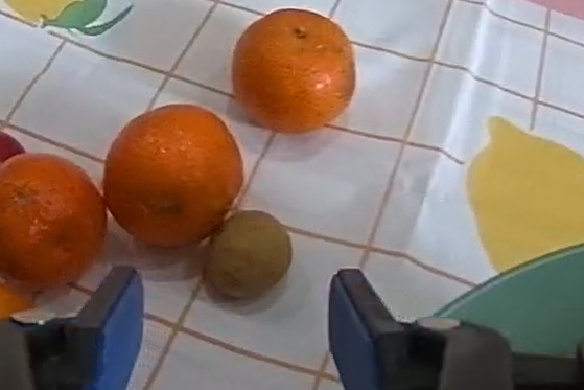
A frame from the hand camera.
Of the orange near x=177, y=163 and the small brown fruit near x=247, y=257, which is smaller once you account for perspective? Answer: the small brown fruit
In camera-relative terms, what left/right, up/down and forward/back movement carries the small brown fruit near x=247, y=257 to the position of the orange near x=177, y=163? Answer: left: 21 millimeters / up: 29 millimeters / back: 0 millimeters
